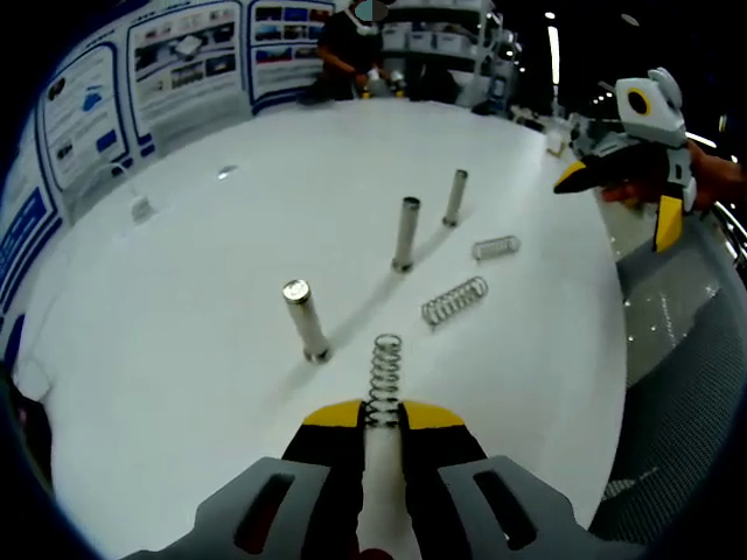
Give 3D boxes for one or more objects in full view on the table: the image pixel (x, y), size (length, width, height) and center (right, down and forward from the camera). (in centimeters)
- metal pin: [297, 294]; [1.5, 1.0, 5.9]; [-3.1, 2.5, 11.7] cm

